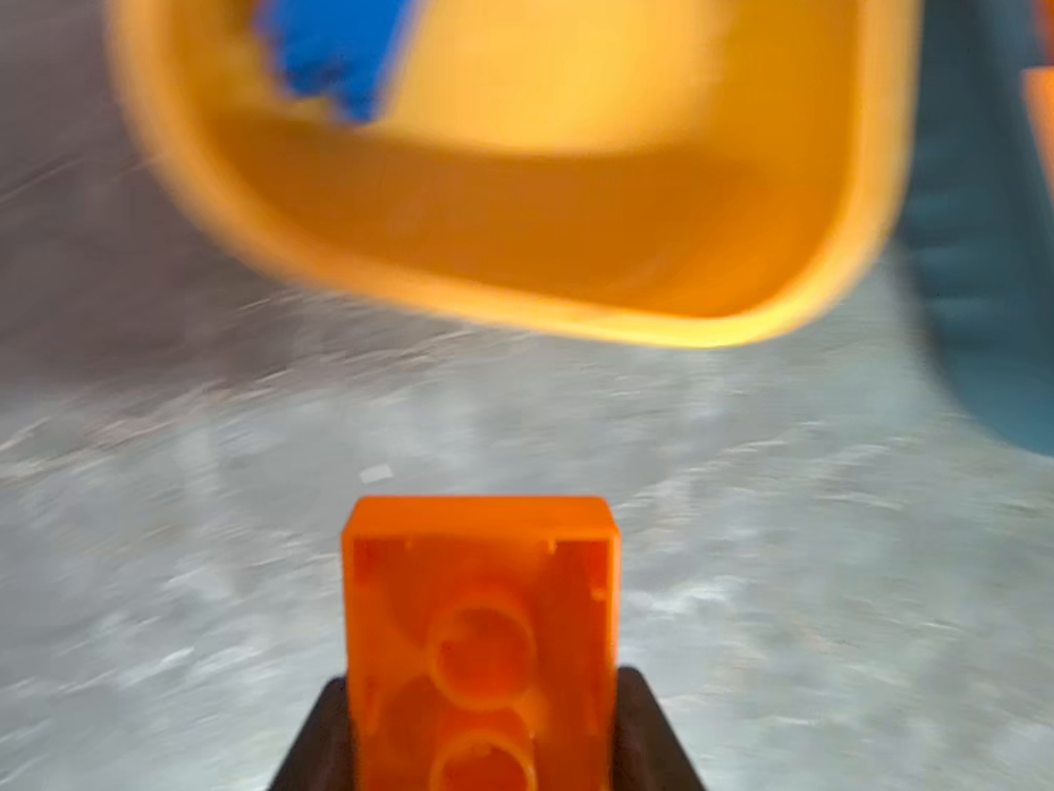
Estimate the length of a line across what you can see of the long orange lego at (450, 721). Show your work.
Real span ≈ 3.0 cm
Opposite edges: (352, 721), (612, 721)
Span in pixels = 612 − 352 = 260 px
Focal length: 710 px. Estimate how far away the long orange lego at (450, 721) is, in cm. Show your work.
Depth = focal length × real span / span in pixels = 710 × 3.0 / 260 = 8.2 cm
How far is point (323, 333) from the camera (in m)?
0.20
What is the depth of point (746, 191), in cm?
19.9
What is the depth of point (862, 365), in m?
0.23
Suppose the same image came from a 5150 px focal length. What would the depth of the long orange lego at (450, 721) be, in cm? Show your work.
Depth = focal length × real span / span in pixels = 5150 × 3.0 / 260 = 59.4 cm
